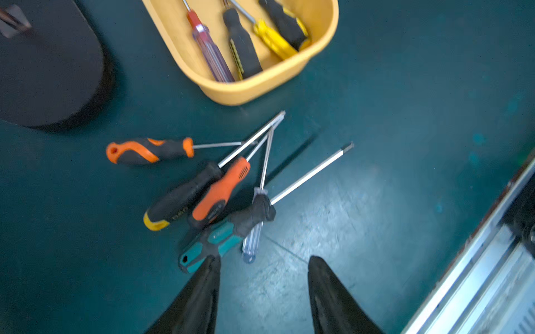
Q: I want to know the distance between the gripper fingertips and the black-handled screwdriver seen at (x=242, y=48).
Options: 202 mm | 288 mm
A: 202 mm
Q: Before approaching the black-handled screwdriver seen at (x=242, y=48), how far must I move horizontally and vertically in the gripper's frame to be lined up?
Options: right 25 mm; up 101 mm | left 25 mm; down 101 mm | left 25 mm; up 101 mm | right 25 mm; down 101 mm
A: left 25 mm; up 101 mm
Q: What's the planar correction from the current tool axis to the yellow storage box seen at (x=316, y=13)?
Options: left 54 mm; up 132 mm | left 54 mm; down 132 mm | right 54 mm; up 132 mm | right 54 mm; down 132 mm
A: right 54 mm; up 132 mm
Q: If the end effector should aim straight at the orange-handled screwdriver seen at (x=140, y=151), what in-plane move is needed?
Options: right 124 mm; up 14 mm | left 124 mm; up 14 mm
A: left 124 mm; up 14 mm
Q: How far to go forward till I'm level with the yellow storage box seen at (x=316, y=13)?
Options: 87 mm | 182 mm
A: 182 mm
